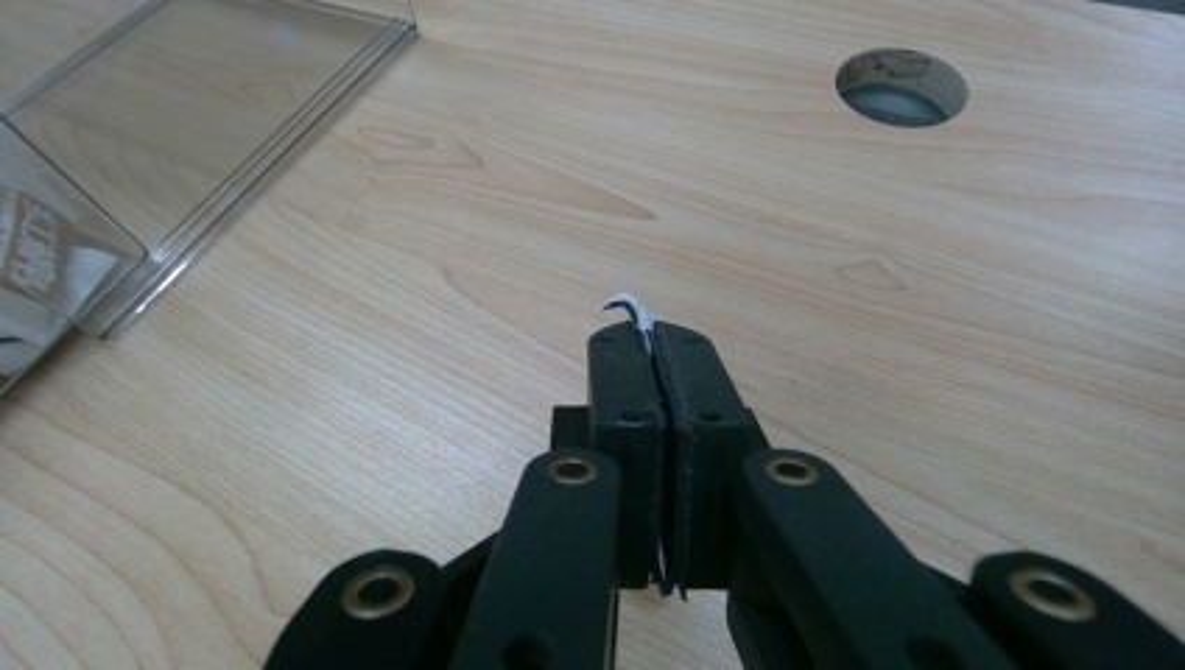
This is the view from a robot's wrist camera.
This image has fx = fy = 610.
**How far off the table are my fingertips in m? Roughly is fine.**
0.06 m

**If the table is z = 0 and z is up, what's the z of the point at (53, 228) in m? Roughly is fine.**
0.03 m

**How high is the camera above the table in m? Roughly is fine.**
0.16 m

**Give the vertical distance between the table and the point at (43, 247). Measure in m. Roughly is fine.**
0.03 m

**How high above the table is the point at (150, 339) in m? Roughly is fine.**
0.00 m

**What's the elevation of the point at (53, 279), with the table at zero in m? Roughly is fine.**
0.02 m

